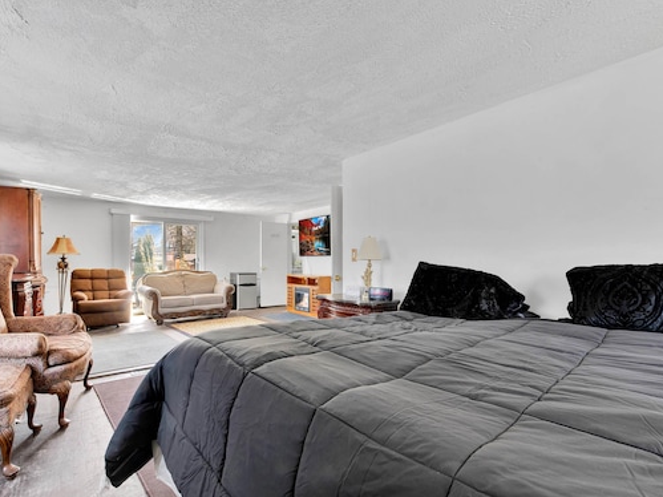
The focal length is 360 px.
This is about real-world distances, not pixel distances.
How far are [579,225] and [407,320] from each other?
1.31m

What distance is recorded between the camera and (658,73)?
6.67ft

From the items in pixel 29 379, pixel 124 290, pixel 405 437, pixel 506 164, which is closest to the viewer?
pixel 405 437

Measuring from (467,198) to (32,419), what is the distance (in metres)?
3.41

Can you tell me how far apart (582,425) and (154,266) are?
8.16 metres

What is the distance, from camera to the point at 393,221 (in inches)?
141

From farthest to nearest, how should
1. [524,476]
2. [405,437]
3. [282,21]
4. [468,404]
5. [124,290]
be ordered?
[124,290]
[282,21]
[468,404]
[405,437]
[524,476]

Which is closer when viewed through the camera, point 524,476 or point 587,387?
point 524,476

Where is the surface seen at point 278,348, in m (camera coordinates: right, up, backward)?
(-0.20, -0.38, -1.34)

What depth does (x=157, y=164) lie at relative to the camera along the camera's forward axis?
4.25 meters

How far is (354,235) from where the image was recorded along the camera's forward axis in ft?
13.4

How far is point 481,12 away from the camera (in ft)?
5.65

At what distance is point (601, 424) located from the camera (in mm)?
718

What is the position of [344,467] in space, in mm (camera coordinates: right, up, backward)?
(27, -443, -720)

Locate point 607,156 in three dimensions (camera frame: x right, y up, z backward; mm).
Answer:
(1687, 560, -2199)

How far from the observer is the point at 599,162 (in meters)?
2.23

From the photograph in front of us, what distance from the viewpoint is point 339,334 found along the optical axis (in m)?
1.60

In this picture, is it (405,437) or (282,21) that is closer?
(405,437)

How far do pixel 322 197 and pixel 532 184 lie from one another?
14.1 feet

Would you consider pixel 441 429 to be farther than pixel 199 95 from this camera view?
No

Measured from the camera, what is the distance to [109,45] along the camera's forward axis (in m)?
1.96

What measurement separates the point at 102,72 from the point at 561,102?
2901mm

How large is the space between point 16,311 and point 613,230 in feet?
16.8
